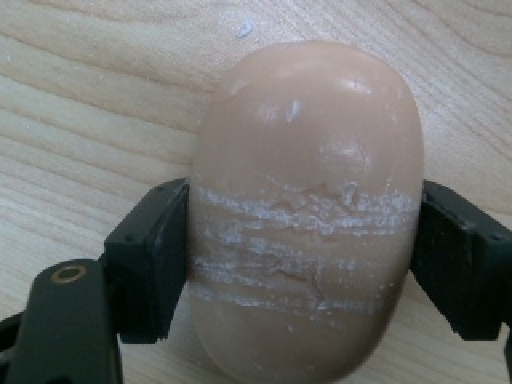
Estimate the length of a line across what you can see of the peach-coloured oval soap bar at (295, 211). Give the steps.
Physical span ~ 5.3 cm
Edges: (189, 208), (416, 216)
Span in pixels = sqrt((416 - 189)**2 + (216 - 208)**2) = 227 px
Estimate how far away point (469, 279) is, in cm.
7.1
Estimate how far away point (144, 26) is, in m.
0.094
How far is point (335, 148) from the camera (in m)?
0.072
